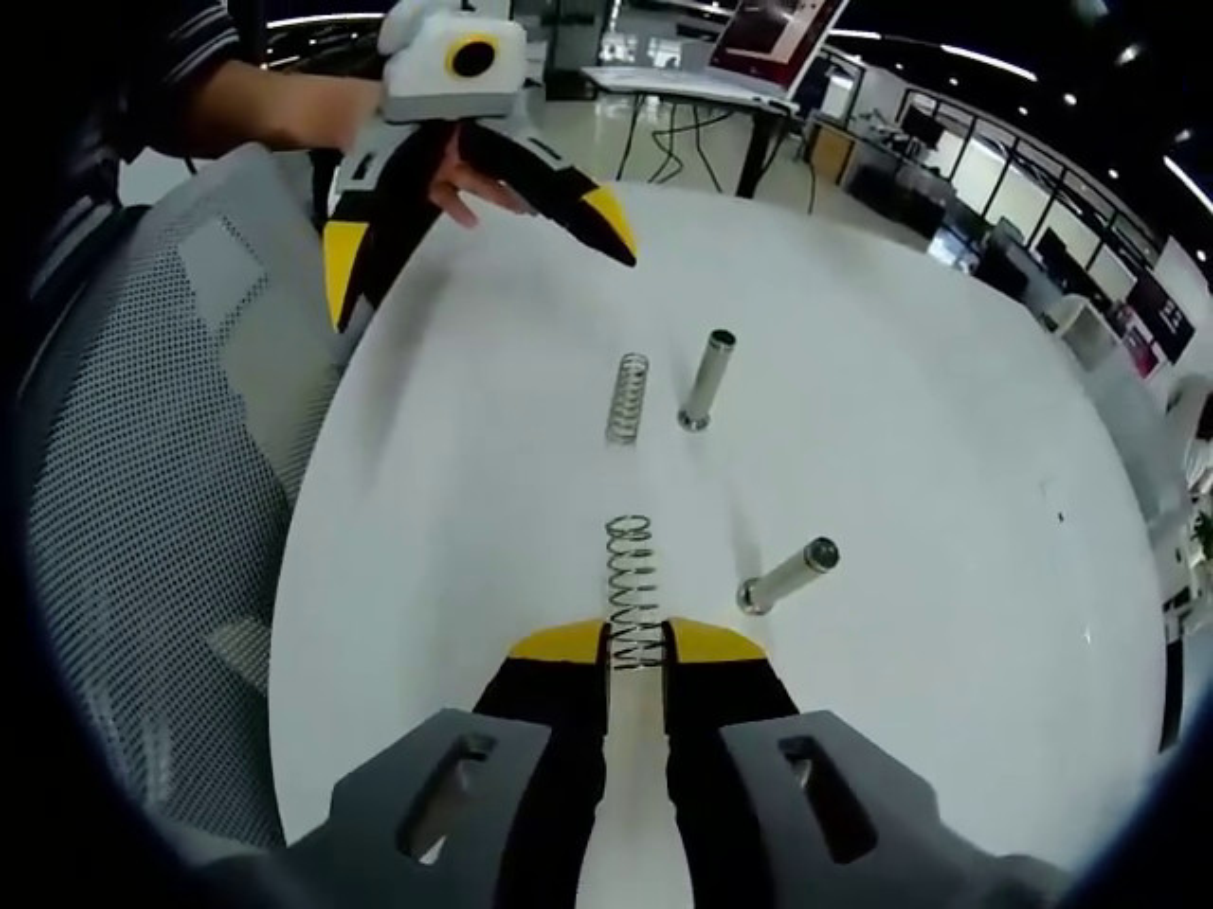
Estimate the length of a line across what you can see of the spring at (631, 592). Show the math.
True size ~ 1.9 cm
Edge pixels: (609, 594), (656, 590)
Apparent size = sqrt((656 - 609)**2 + (594 - 590)**2) = 47 px
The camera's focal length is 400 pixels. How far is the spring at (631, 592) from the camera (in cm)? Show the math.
Depth = focal length * true size / apparent size = 400 * 1.9 / 47 = 16.2 cm
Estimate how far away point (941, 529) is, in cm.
18.7
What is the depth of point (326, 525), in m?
0.153
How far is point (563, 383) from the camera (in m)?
0.217
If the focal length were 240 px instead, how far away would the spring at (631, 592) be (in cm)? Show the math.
Depth = focal length * true size / apparent size = 240 * 1.9 / 47 = 9.7 cm
